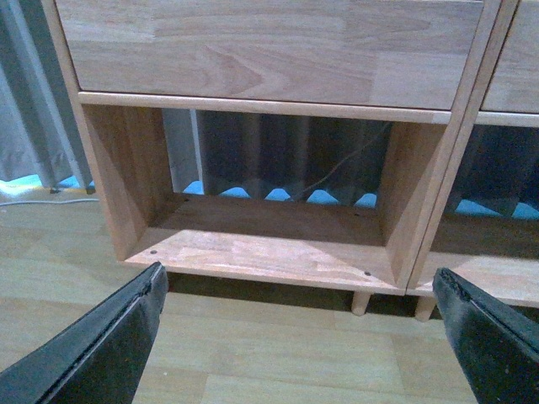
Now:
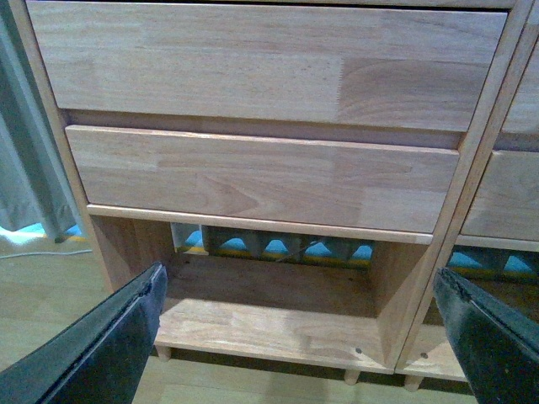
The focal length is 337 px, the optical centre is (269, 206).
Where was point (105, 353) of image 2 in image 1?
on the gripper
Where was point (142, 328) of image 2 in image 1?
on the gripper
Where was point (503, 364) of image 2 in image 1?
on the gripper
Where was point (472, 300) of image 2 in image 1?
on the gripper
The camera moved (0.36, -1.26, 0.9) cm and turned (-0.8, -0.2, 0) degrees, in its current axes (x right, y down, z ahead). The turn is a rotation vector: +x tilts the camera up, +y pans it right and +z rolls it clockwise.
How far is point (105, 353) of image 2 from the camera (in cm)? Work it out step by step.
Match in image 1: it moves with the camera, so can't triangulate
Depth ≈ 7.1 cm
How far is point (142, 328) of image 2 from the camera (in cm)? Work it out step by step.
Match in image 1: it moves with the camera, so can't triangulate
Depth ≈ 8.6 cm
